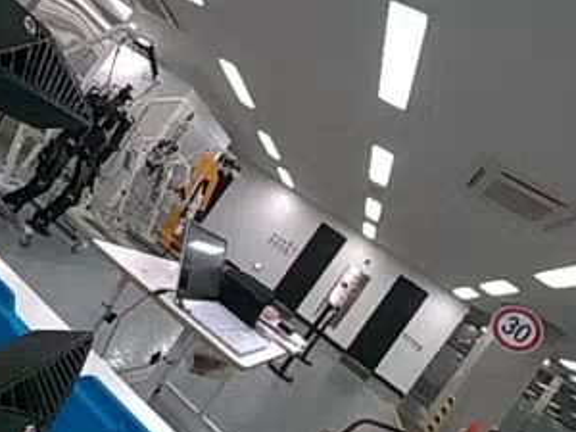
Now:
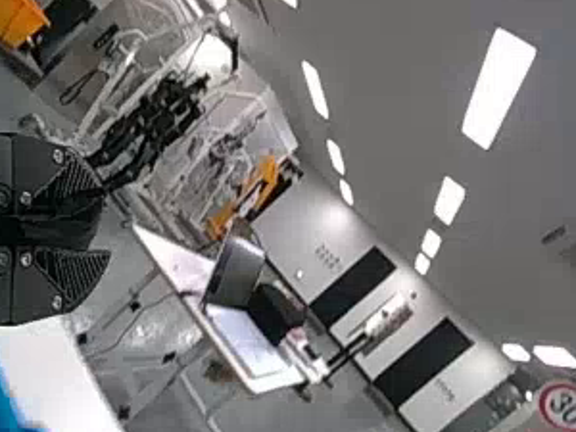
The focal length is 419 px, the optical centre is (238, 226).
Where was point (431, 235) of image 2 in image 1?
[370, 202]
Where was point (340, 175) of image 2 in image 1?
[277, 162]
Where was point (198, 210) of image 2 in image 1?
[146, 223]
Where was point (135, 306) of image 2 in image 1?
[111, 317]
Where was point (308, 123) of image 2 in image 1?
[236, 117]
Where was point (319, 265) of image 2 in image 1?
[275, 253]
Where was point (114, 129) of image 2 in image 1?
[45, 154]
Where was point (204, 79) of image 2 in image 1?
[127, 90]
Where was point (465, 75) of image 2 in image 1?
[372, 47]
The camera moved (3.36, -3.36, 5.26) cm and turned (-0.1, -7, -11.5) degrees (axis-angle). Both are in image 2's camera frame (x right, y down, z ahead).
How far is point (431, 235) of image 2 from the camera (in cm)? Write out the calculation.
Same point in image 1: (370, 202)
Lens distortion: small
Corrected for the turn = (370, 202) rotated by (0.1, 7, 11.5) degrees = (431, 233)
Disparity in y = 233 - 235 = -2 px, too small to triangulate
Estimated depth ≈ 630.0 cm
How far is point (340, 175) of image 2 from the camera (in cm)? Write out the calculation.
Same point in image 1: (277, 162)
Lens distortion: small
Corrected for the turn = (277, 162) rotated by (0.1, 7, 11.5) degrees = (342, 174)
Disparity in x = 342 - 340 = 2 px, too small to triangulate
Estimated depth ≈ 778.7 cm
